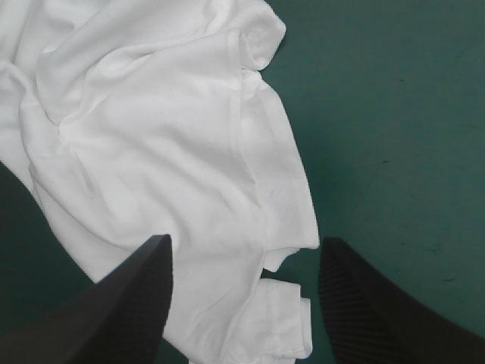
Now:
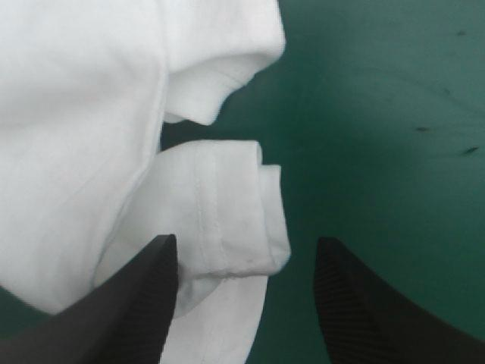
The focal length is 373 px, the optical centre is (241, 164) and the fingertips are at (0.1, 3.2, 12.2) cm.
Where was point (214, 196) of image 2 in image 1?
[276, 311]
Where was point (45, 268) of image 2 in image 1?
[199, 340]
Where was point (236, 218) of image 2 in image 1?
[287, 324]
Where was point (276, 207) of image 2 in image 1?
[307, 323]
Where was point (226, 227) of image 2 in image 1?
[282, 328]
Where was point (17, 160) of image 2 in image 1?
[180, 280]
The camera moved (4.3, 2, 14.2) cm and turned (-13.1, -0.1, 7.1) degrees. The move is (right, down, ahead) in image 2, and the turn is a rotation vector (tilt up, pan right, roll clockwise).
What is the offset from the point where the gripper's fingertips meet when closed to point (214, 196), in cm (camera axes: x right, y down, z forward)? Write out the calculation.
In image 1: (276, 311)
Lens distortion: small
With the camera's turn undone = (276, 311) rotated by (13.1, 0.1, -7.1) degrees = (286, 214)
Parallax in x = 286 - 214 = 72 px
Pixels from centre = 286 - 241 = 45 px
Depth = (focal length * move right - pixels from centre * move ahead) / parallax = (373 * 4.3 - 45 * 14.2) / 72 = (1603.9 - 639) / 72 = 964.9 / 72 = 13.4 cm
Right of the camera = (x - centre x) * depth / focal length = (214 - 241) * 13.4 / 373 = -1.0 cm
Down from the camera = (y - centre y) * depth / focal length = (196 - 164) * 13.4 / 373 = 1.1 cm
From the fingertips = (right, down, depth) - fingertips = (-1.0, 1.1, 13.4) - (0.1, 3.2, 12.2) = (-1.1, -2.1, 1.2) cm
Between the fingers? no
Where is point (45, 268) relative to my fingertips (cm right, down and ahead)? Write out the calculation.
In image 1: (199, 340)
Lens distortion: small
With the camera's turn undone = (199, 340) rotated by (13.1, 0.1, -7.1) degrees = (218, 248)
Parallax in x = 218 - 45 = 173 px
Pixels from centre = 218 - 241 = -23 px
Depth = (focal length * move right - pixels from centre * move ahead) / parallax = (373 * 4.3 - (-23) * 14.2) / 173 = (1603.9 - (-326.6)) / 173 = 1930.5 / 173 = 11.2 cm
Right of the camera = (x - centre x) * depth / focal length = (45 - 241) * 11.2 / 373 = -5.9 cm
Down from the camera = (y - centre y) * depth / focal length = (268 - 164) * 11.2 / 373 = 3.1 cm
From the fingertips = (right, down, depth) - fingertips = (-5.9, 3.1, 11.2) - (0.1, 3.2, 12.2) = (-6.0, -0.1, -1.0) cm
Between the fingers? no
